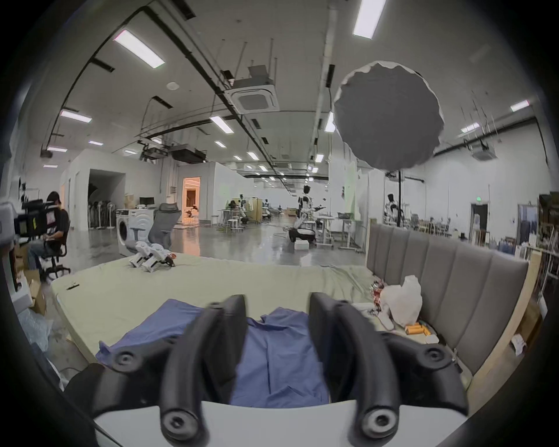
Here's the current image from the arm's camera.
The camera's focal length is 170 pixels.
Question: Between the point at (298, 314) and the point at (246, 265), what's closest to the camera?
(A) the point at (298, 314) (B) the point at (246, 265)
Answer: A

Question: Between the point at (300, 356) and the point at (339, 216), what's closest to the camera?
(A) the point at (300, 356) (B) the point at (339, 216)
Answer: A

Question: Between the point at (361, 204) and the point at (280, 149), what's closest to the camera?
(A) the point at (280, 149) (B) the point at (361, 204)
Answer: B

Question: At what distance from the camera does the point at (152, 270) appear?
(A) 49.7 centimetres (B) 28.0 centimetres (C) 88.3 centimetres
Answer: C

